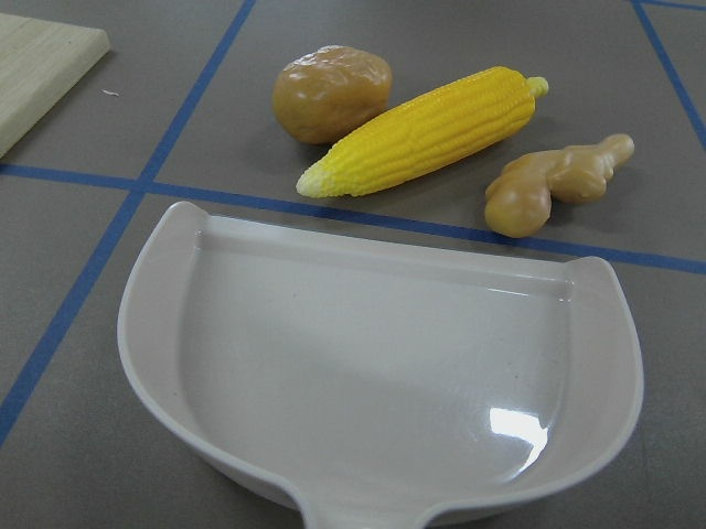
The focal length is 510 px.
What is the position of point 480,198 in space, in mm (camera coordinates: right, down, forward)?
(83, -45, 336)

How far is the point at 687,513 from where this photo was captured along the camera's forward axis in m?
0.219

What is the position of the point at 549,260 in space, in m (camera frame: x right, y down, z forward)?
(0.117, -0.004, 0.306)

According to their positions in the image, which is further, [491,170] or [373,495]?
[491,170]

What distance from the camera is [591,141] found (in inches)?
15.13

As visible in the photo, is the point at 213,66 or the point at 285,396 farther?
the point at 213,66

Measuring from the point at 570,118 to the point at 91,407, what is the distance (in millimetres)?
381

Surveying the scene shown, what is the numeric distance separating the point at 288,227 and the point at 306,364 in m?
0.091

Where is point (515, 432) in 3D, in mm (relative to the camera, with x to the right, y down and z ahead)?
(74, 76, 236)

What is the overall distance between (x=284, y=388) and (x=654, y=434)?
0.577 ft

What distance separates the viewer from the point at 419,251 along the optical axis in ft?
0.975

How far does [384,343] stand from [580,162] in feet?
0.566

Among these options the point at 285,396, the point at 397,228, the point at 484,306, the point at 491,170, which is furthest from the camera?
the point at 491,170

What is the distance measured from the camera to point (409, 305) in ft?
0.906

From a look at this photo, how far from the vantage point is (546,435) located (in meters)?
0.235

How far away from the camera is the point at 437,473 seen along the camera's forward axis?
0.727 feet

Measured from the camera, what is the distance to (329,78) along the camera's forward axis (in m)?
0.320

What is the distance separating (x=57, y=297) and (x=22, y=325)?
2.1 centimetres

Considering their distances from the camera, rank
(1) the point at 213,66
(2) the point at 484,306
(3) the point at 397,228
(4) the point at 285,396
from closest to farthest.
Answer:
(4) the point at 285,396
(2) the point at 484,306
(3) the point at 397,228
(1) the point at 213,66

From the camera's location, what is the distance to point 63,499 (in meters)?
0.207

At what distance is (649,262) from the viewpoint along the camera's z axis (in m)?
0.310

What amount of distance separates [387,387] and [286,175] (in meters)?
0.162

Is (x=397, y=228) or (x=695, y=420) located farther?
(x=397, y=228)
